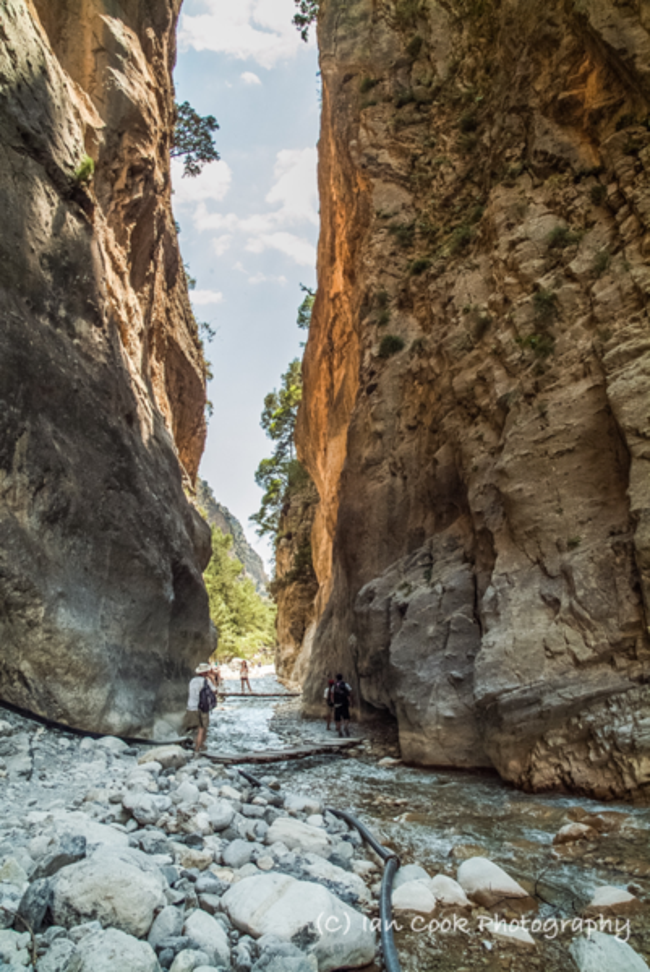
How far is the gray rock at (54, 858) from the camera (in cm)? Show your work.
Edges: (30, 875), (86, 845)
Real size: about 38.7 cm
Apparent size = sqrt((86 - 30)^2 + (875 - 845)^2) = 64 px
Focal length: about 540 px
Depth = focal length * real size / apparent size = 540 * 38.7 / 64 = 326.5 cm
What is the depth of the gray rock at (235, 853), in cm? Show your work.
Edges: (221, 853), (252, 853)
Real size: about 23.5 cm
Apparent size = 252 - 221 = 31 px
Depth = focal length * real size / apparent size = 540 * 23.5 / 31 = 409.4 cm
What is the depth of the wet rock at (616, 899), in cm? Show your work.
Edges: (585, 908), (643, 905)
Real size: about 37.9 cm
Apparent size = sqrt((643 - 585)^2 + (908 - 905)^2) = 58 px
Depth = focal length * real size / apparent size = 540 * 37.9 / 58 = 352.9 cm
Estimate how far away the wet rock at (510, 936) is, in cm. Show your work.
Edges: (484, 927), (534, 940)
Real size: about 31.1 cm
Apparent size = sqrt((534 - 484)^2 + (940 - 927)^2) = 52 px
Depth = focal length * real size / apparent size = 540 * 31.1 / 52 = 323.0 cm
